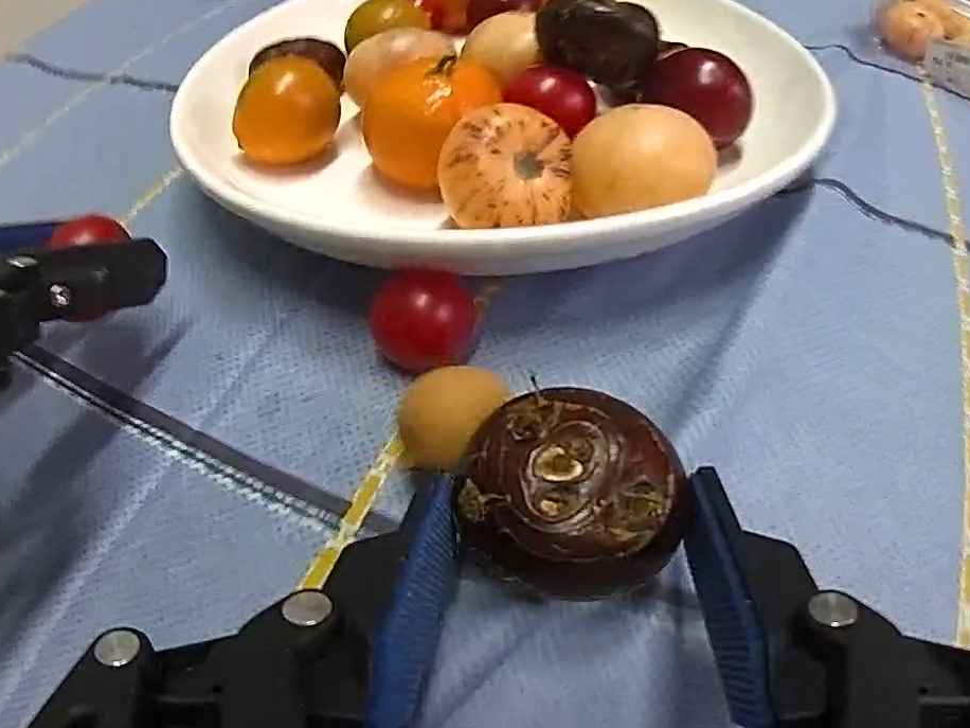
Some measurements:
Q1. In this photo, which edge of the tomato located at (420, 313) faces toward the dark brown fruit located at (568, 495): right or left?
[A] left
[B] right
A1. B

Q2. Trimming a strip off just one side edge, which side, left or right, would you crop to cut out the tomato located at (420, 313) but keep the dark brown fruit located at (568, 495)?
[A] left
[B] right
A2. A

